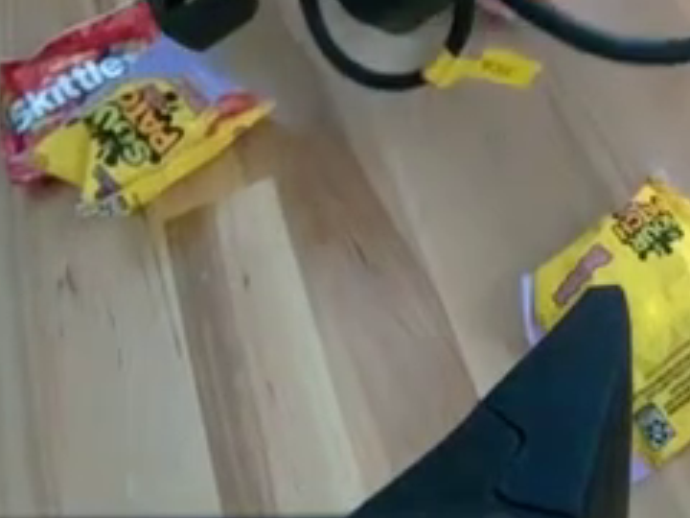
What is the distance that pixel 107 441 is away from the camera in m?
0.348

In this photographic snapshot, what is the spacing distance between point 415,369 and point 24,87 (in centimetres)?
21.2

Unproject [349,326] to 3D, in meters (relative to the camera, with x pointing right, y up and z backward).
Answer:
(0.003, -0.023, -0.338)

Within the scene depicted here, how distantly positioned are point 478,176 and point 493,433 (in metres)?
0.286

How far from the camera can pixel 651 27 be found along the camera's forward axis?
358 millimetres

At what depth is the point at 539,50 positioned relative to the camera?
370 millimetres

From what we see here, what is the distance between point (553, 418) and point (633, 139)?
0.286m

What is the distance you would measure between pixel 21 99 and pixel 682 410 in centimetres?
29.4

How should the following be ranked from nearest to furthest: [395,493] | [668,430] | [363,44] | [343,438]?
[395,493] → [668,430] → [343,438] → [363,44]

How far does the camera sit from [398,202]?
14.02 inches

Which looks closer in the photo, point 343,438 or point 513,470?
point 513,470

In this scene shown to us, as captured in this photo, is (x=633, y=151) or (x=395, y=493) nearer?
(x=395, y=493)

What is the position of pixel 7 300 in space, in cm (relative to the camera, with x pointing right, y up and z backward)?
(-11.9, -1.4, -39.0)

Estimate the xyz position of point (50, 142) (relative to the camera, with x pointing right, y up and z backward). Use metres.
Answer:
(-0.106, 0.045, -0.386)

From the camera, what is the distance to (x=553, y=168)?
0.342 m

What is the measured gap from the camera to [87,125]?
0.383 metres

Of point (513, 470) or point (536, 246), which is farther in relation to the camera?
point (536, 246)

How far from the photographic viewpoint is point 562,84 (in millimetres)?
359

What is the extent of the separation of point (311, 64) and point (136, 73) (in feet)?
0.224

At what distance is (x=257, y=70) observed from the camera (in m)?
0.411

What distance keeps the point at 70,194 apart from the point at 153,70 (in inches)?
2.30

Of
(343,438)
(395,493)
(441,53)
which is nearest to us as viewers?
(395,493)

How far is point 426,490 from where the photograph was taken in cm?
6.3
